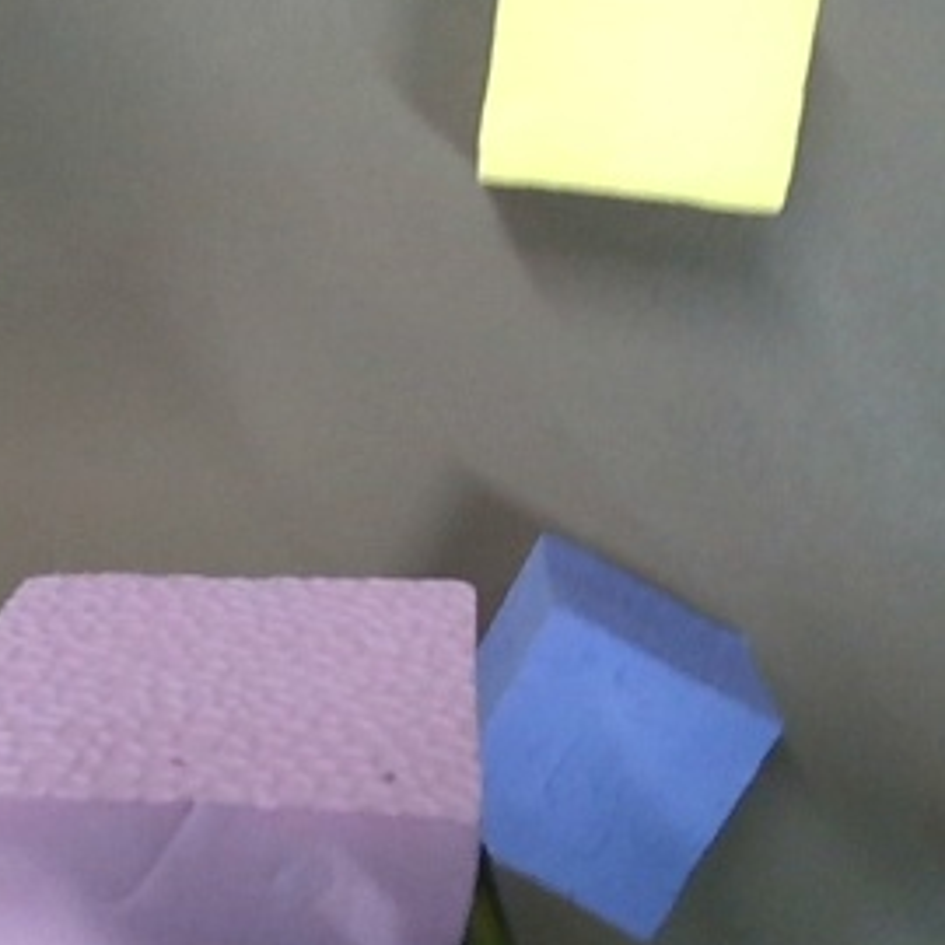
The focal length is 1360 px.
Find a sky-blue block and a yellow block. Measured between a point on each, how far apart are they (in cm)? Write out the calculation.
Sky-blue block: at (624, 705), depth ≈ 30.2 cm
Yellow block: at (656, 12), depth ≈ 26.9 cm
Difference in the image plane ≈ 14.4 cm
Depth difference = 30.2 - 26.9 = 3.3 cm
Total distance = √(difference in the image plane² + depth difference²) = √(14.4² + 3.3²) = 14.8 cm
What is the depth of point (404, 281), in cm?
34.8
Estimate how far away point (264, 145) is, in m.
0.35
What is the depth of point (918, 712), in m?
0.35
